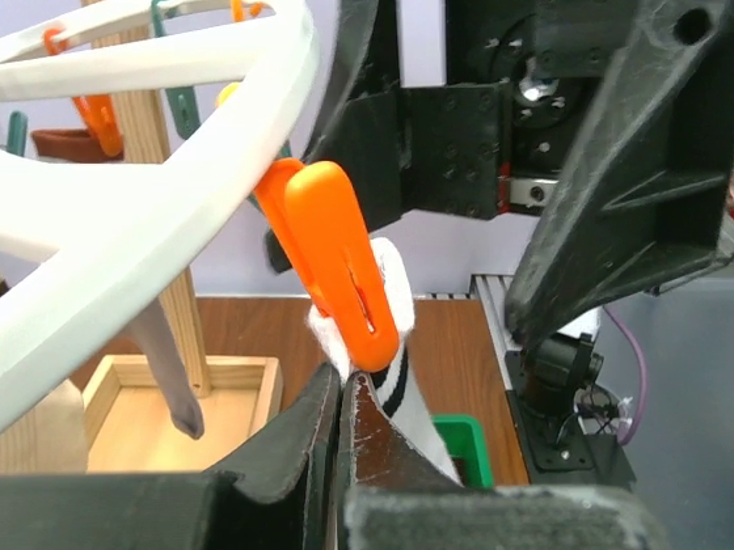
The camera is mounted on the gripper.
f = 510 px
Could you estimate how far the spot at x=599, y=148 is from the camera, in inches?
It's roughly 4.5 in from the lens.
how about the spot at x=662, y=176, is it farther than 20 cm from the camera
No
